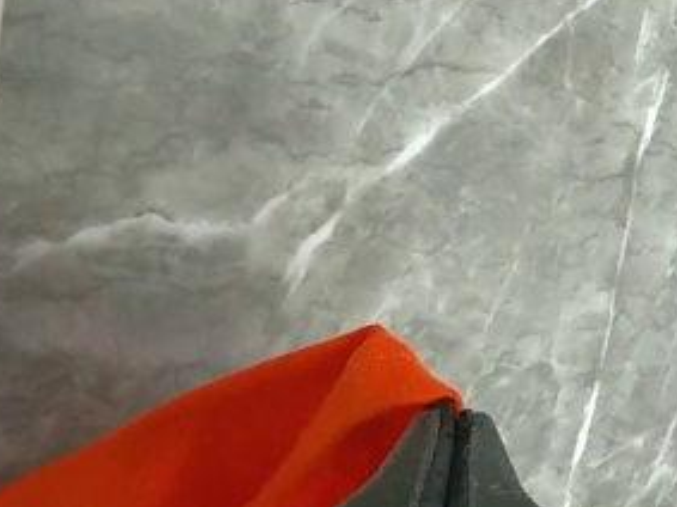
> Give me the range from the camera to the spot at column 513, row 307. Roughly is fine.
Maybe 285mm.
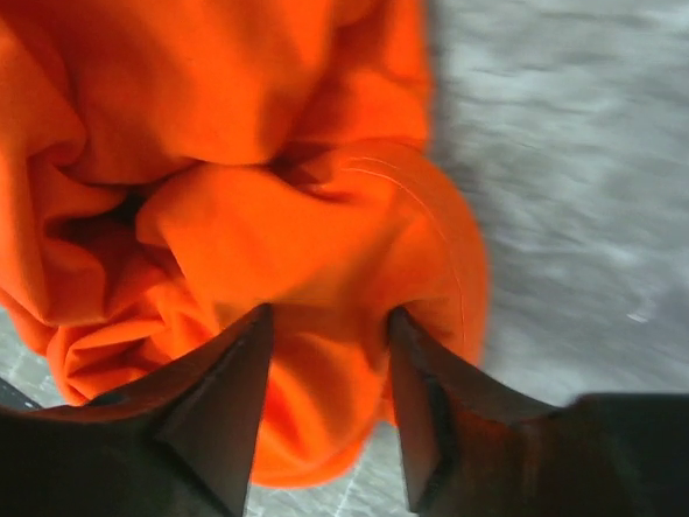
> Give me the range from the camera to the spot at column 361, row 445. Roughly is fine.
Maybe 170mm.
